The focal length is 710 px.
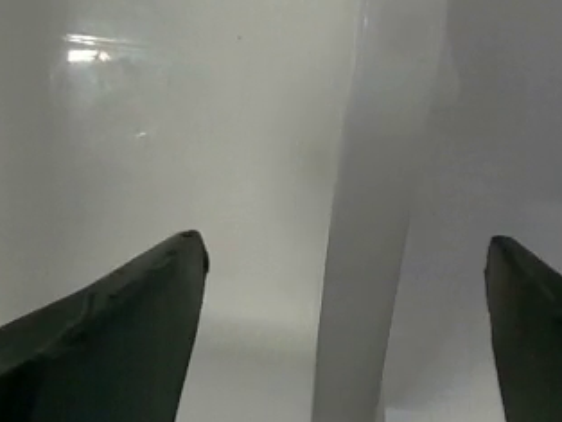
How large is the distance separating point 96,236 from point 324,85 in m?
0.08

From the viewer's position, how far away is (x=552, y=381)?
7.4cm

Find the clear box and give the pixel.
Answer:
(399,96)

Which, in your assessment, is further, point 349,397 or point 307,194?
point 349,397

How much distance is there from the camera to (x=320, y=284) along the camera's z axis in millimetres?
196

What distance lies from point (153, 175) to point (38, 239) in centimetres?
4.0

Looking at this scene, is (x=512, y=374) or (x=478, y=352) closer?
(x=512, y=374)

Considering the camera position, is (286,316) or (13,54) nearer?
(13,54)

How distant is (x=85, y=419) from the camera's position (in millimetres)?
85

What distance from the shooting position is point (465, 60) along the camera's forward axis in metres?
0.16

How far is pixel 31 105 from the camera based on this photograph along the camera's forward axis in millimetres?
180

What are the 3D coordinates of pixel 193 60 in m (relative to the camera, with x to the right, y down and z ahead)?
(-0.020, -0.036, 0.168)

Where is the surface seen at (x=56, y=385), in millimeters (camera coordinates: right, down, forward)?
(-24, 18, 80)

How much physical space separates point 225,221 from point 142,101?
0.04 meters

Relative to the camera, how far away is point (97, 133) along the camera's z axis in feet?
0.60

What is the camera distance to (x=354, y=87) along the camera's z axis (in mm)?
162

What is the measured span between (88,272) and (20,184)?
3.1 cm

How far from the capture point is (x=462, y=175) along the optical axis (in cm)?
17.2
